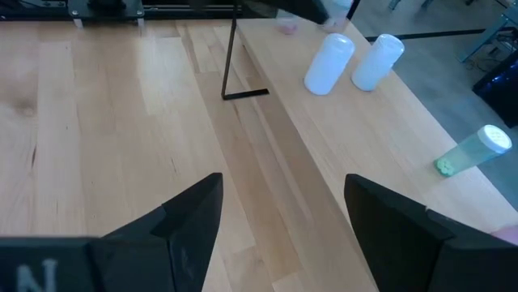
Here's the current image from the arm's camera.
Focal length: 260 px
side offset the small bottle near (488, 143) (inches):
7.8 right
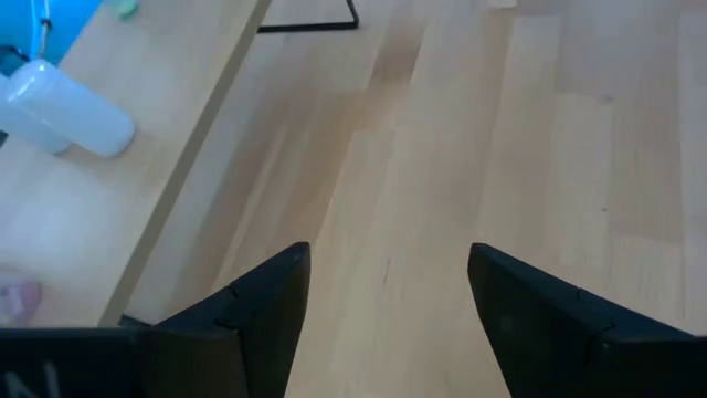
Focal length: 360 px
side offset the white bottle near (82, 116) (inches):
7.2 left
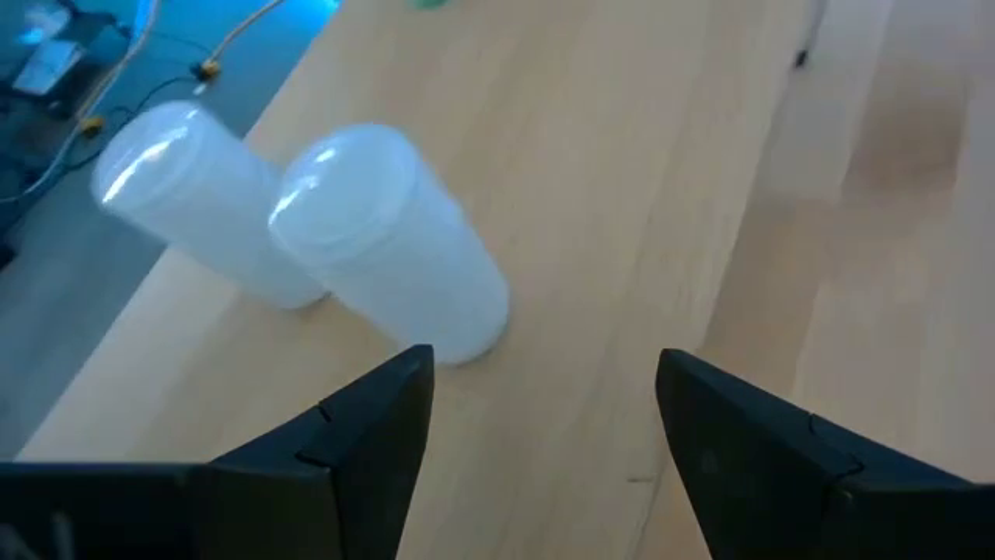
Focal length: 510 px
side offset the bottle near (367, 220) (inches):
1.4 left
